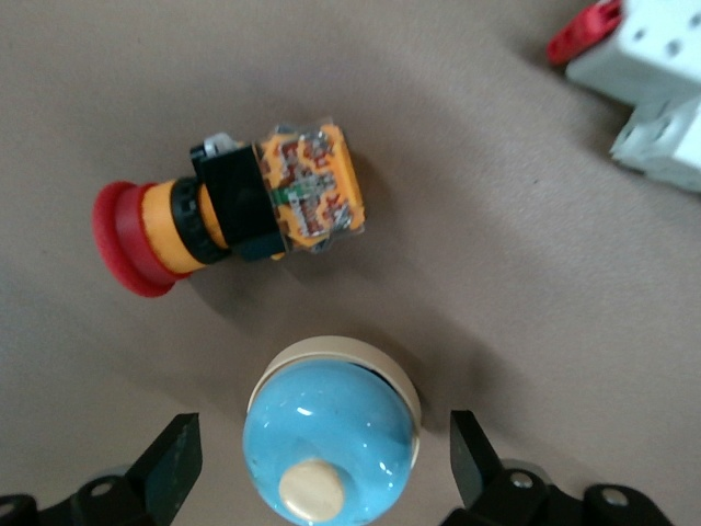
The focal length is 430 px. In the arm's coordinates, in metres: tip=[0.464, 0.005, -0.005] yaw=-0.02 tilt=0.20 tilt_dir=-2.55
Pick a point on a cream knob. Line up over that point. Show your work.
Cream knob: at (312, 490)
Going straight down, the gripper lands at: (325, 419)
Offset right in the picture: about 0.005 m, after correcting for the viewing angle (in raw pixels, the point is left of the landing spot)
Offset up in the picture: about 0.002 m
Picture right, in the arm's axes = (cos(yaw), sin(yaw)) = (cos(-0.02), sin(-0.02)) = (1.000, -0.020)
Picture up, in the arm's axes = (-sin(yaw), cos(yaw)) = (0.020, 1.000)
Move = offset right * picture right + offset up * picture up = 0.005 * (1.000, -0.020) + 0.002 * (0.020, 1.000) = (0.005, 0.002) m
New position = tip + move = (0.464, 0.005) + (0.005, 0.002) = (0.469, 0.007) m
Length of the move = sqrt(0.005^2 + 0.002^2) = 0.005 m
Already lined up (within 0.02 m)? 0.005 < 0.02, so yes
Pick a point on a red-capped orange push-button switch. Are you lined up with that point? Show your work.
Red-capped orange push-button switch: at (219, 220)
Going straight down, the gripper lands at: (325, 419)
Offset right in the picture: about -0.023 m
Offset up in the picture: about 0.081 m
Picture right, in the arm's axes = (cos(yaw), sin(yaw)) = (cos(-0.02), sin(-0.02)) = (1.000, -0.020)
Picture up, in the arm's axes = (-sin(yaw), cos(yaw)) = (0.020, 1.000)
Move = offset right * picture right + offset up * picture up = -0.023 * (1.000, -0.020) + 0.081 * (0.020, 1.000) = (-0.021, 0.081) m
New position = tip + move = (0.464, 0.005) + (-0.021, 0.081) = (0.443, 0.086) m
Length of the move = sqrt((-0.021)^2 + 0.081^2) = 0.084 m
Lined up (within 0.02 m)? 0.084 >= 0.02, so no
